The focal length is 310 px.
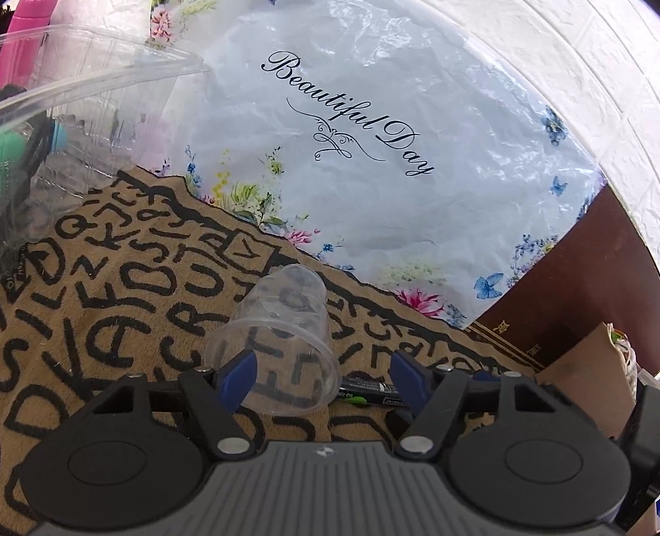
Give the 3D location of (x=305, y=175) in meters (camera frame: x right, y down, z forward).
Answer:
(-0.021, -0.082, 0.268)

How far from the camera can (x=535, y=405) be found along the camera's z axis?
0.072 meters

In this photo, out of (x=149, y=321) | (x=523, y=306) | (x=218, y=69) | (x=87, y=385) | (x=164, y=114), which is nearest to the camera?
(x=87, y=385)

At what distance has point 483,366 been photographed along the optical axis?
0.930ft

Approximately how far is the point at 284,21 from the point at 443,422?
0.279 m

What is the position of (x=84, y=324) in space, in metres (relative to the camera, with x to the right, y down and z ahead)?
(-0.133, 0.030, 0.128)

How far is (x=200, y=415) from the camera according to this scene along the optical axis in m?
0.069

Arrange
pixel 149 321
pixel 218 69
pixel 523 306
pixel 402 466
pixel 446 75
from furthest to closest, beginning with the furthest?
pixel 523 306 > pixel 218 69 > pixel 446 75 > pixel 149 321 > pixel 402 466

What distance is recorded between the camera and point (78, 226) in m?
0.168

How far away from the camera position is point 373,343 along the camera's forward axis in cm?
23.3

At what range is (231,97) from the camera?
0.772ft

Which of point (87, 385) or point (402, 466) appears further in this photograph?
point (87, 385)

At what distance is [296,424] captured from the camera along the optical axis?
0.504ft

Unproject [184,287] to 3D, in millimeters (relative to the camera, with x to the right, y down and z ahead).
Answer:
(-92, 12, 181)

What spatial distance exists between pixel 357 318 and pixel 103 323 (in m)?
0.184

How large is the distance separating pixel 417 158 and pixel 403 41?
101 millimetres

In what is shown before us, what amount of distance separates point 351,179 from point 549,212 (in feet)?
0.630

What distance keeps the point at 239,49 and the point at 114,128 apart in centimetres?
13.3

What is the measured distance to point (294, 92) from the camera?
228 mm

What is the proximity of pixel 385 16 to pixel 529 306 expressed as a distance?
1.057 ft

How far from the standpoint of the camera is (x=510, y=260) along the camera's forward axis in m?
0.272

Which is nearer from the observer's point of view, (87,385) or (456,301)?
(87,385)

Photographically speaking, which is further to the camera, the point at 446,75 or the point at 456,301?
the point at 456,301
